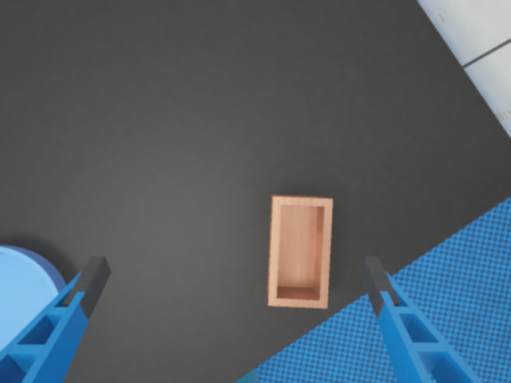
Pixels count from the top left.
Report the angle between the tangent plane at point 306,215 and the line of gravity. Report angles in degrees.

90

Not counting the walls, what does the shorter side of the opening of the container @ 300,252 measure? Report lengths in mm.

37

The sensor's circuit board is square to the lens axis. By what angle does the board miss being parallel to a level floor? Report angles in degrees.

2

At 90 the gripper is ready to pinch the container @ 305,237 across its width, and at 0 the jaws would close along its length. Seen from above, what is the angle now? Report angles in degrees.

88

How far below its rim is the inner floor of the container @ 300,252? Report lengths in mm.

31

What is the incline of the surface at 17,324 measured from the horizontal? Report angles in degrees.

0

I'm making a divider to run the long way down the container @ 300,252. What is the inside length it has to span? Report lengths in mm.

79

